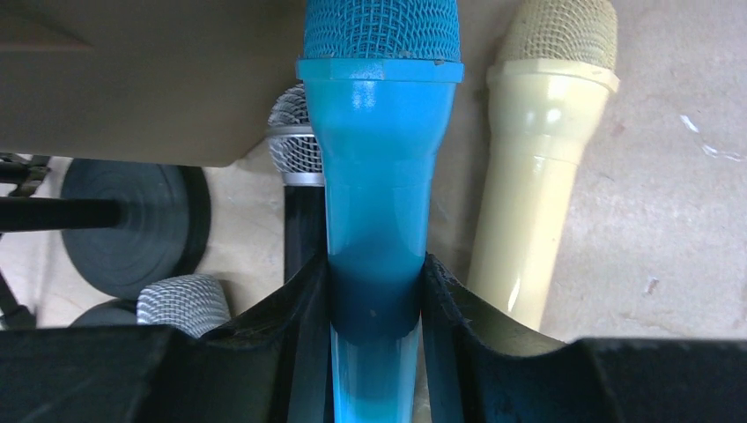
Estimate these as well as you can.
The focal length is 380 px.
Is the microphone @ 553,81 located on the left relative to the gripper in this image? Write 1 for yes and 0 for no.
0
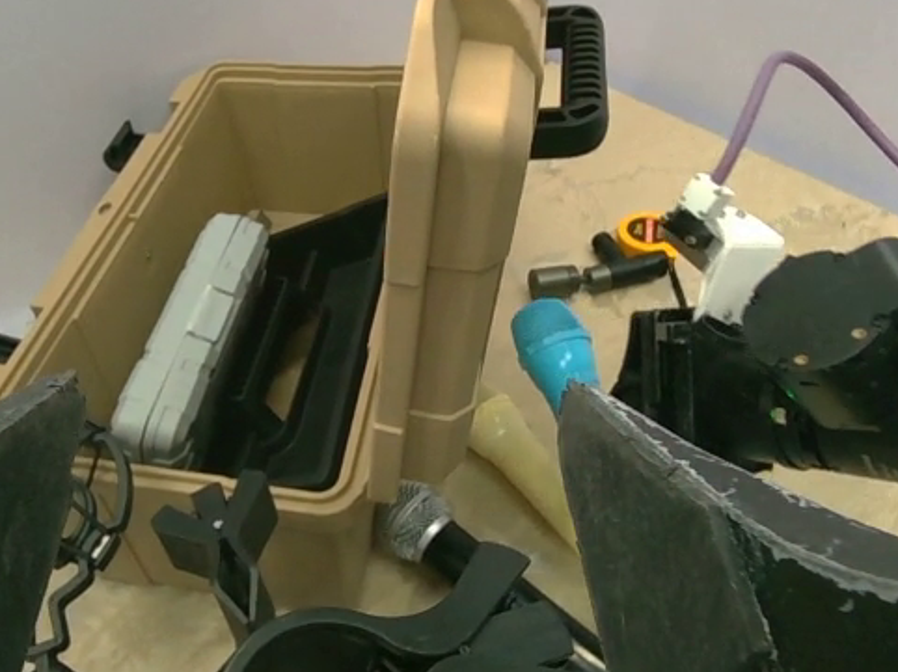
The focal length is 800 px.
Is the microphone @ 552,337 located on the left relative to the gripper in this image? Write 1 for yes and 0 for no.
0
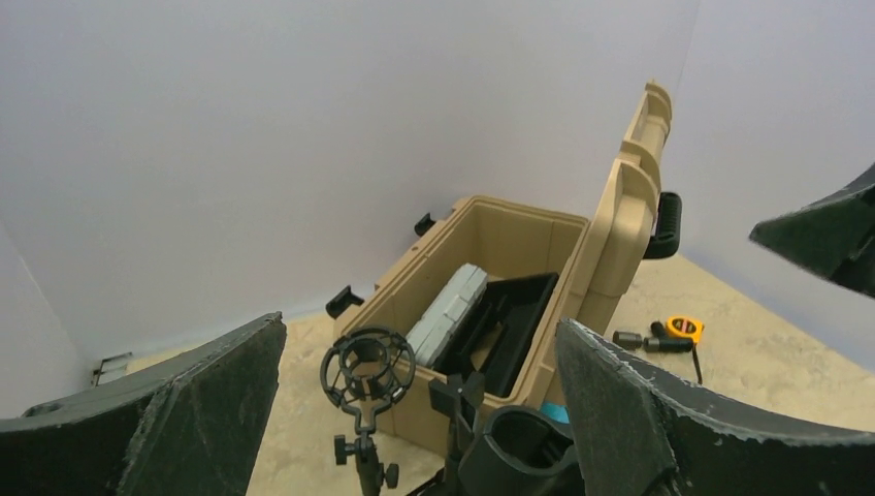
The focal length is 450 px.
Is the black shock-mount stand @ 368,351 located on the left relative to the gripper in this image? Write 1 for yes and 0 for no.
1
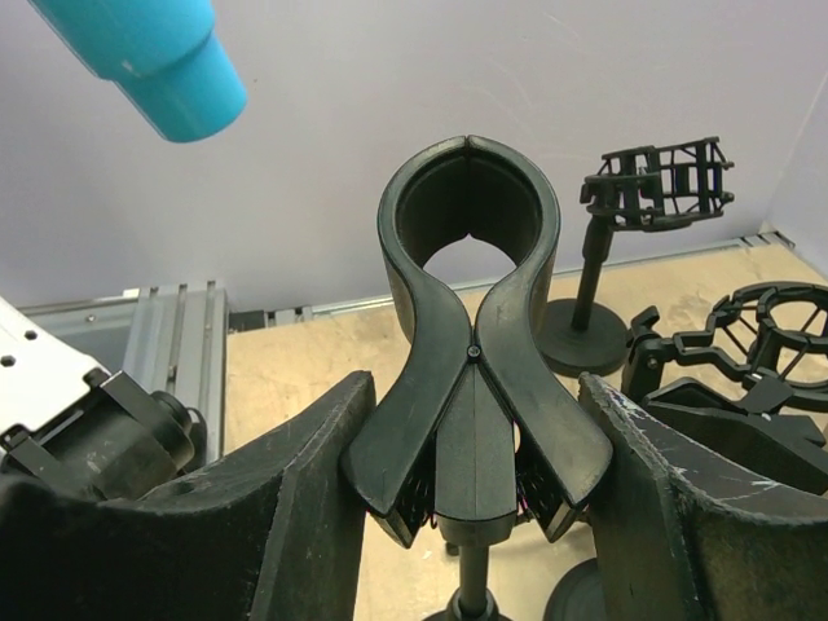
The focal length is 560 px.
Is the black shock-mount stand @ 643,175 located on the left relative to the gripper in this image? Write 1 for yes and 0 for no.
0
